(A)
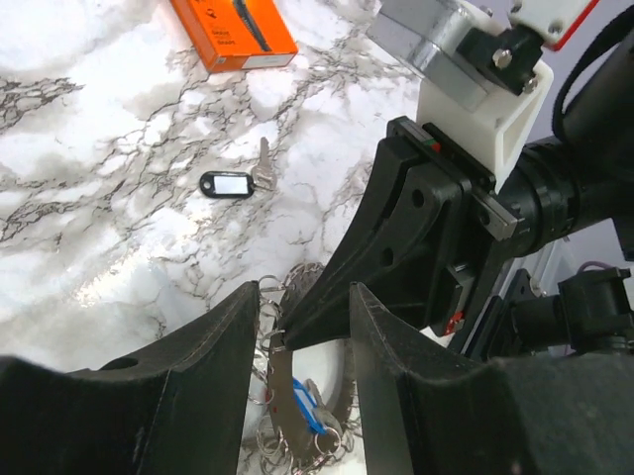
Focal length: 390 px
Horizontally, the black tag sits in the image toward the left.
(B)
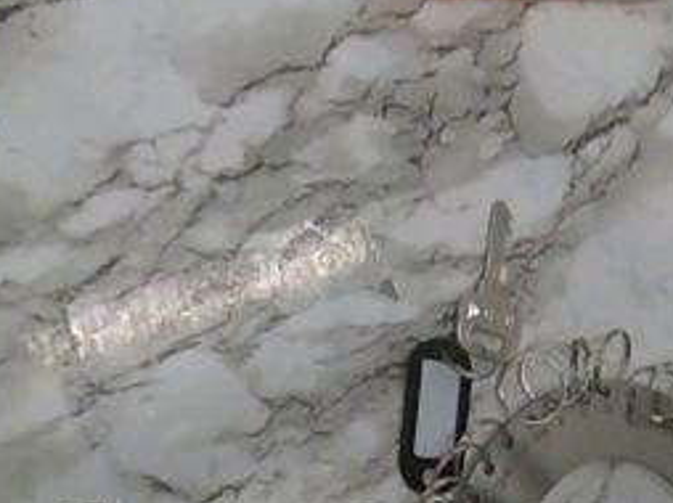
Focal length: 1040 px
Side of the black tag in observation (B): right.
